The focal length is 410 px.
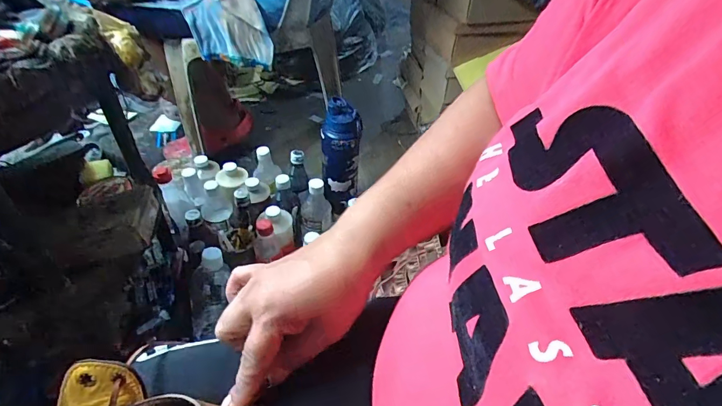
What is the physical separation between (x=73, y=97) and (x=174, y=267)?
46.9cm

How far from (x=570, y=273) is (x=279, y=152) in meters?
1.12

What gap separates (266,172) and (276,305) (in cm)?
73.6

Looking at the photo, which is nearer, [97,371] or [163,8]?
[97,371]

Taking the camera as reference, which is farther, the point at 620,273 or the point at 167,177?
the point at 167,177

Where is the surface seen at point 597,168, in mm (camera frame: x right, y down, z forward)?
(92, -13, 158)

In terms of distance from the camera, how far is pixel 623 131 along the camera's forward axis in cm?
16.1

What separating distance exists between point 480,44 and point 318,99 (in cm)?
65.1

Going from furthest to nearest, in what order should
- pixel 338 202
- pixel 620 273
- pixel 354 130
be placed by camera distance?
1. pixel 338 202
2. pixel 354 130
3. pixel 620 273

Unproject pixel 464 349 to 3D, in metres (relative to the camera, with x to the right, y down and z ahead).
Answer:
(0.047, 0.067, 0.187)

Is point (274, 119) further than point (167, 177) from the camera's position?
Yes

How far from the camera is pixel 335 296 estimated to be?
0.28m

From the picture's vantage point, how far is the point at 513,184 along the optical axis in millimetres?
187

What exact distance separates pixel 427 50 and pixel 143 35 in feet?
2.45

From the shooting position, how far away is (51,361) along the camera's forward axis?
26.20 inches

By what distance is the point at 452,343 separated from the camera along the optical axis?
0.656ft

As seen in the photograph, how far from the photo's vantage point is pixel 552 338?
0.14 m

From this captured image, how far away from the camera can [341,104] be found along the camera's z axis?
35.26 inches

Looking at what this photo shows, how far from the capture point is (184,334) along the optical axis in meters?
0.78

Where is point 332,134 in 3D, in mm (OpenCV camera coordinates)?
(-63, -152, 904)

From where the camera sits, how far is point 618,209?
0.498ft

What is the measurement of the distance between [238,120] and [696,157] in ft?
3.90

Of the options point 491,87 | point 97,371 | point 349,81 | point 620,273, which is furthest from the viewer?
point 349,81
